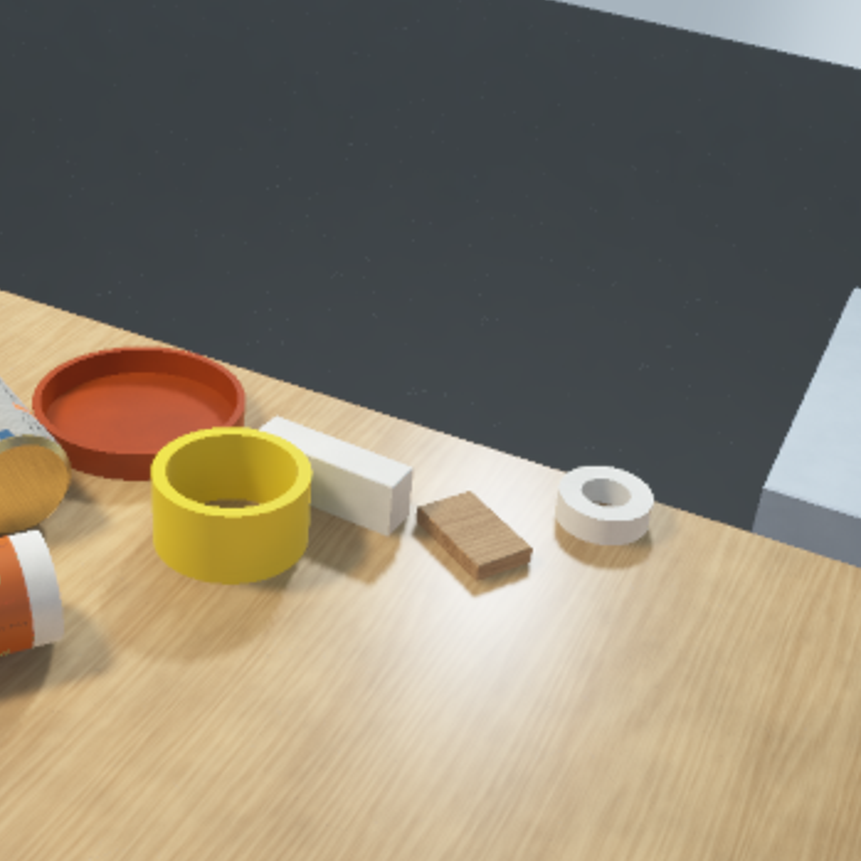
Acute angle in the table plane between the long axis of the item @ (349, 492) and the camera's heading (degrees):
65
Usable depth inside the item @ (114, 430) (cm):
2
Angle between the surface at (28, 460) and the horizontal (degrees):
90
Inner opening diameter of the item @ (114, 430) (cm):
13
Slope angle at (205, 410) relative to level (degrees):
0
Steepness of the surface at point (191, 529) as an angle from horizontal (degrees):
90
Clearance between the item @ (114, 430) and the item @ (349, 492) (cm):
3
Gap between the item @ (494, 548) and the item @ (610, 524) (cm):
4
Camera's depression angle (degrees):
32
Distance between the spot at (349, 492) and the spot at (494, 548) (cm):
10
